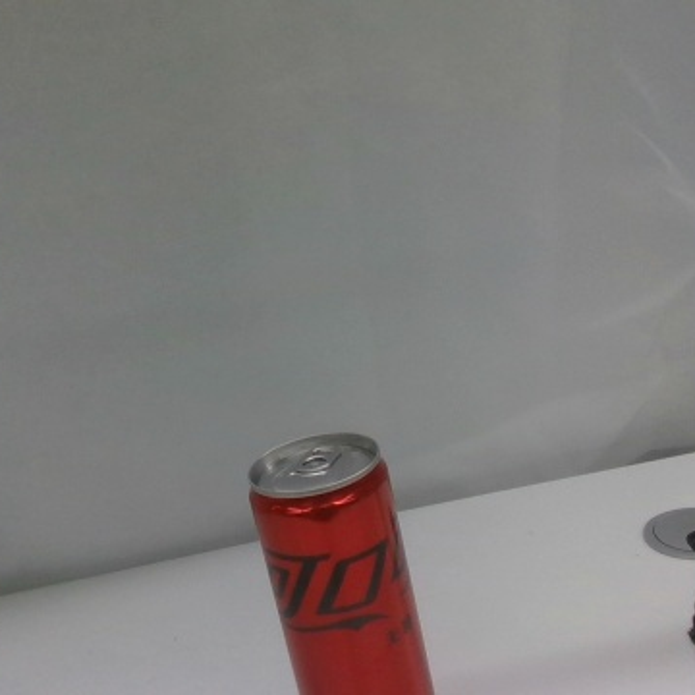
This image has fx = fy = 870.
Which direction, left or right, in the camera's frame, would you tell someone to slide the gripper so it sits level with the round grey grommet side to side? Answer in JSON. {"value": "right"}
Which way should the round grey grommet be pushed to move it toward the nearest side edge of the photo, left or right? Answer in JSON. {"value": "right"}
